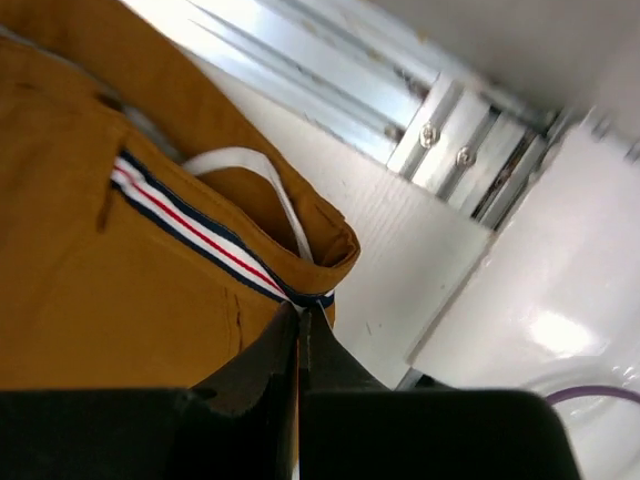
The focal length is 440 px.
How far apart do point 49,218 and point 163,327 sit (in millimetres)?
92

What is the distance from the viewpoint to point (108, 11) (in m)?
0.232

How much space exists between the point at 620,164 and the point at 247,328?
0.259 m

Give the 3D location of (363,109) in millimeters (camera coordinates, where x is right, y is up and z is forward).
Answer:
(26, 79, 267)

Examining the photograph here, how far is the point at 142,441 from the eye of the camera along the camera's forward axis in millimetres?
31

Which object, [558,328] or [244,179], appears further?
[558,328]

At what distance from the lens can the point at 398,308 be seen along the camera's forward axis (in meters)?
0.303

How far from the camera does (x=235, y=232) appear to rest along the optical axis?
238 millimetres

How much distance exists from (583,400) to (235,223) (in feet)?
0.981

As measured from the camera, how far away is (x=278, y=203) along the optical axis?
0.817 ft

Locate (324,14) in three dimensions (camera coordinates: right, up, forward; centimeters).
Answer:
(0.2, 12.8, 25.2)

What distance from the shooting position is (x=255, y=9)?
9.74 inches

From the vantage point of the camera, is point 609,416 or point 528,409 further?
point 609,416

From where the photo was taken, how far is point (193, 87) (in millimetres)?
244

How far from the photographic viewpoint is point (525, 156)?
0.286 m

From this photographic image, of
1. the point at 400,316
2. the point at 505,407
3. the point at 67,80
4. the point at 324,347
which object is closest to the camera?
the point at 505,407

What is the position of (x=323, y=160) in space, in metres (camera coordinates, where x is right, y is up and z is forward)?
(0.002, 0.049, 0.272)

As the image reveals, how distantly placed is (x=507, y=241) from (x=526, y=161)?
5.3cm

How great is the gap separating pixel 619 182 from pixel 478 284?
0.362 feet

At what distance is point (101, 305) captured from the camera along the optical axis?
0.268m

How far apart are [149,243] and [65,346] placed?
3.45 inches

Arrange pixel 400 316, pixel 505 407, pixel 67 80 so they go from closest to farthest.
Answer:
pixel 505 407, pixel 67 80, pixel 400 316
